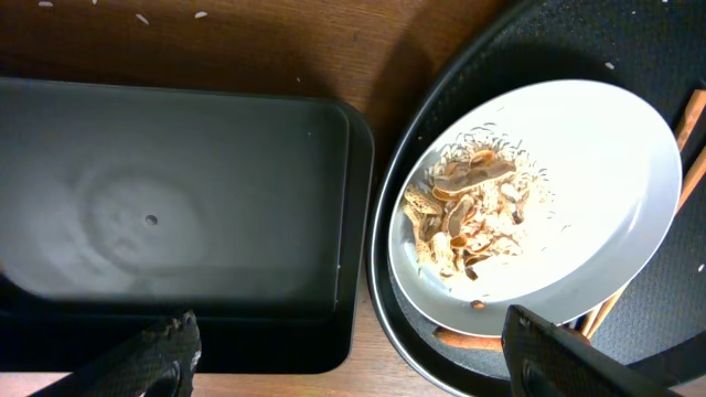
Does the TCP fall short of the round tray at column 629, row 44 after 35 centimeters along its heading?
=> nope
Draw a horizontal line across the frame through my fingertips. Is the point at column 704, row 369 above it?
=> nope
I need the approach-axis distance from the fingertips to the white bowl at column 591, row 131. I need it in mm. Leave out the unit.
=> 146
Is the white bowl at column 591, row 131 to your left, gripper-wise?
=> nope
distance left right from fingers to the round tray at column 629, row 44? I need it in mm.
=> right: 161
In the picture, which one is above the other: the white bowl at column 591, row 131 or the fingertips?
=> the white bowl at column 591, row 131
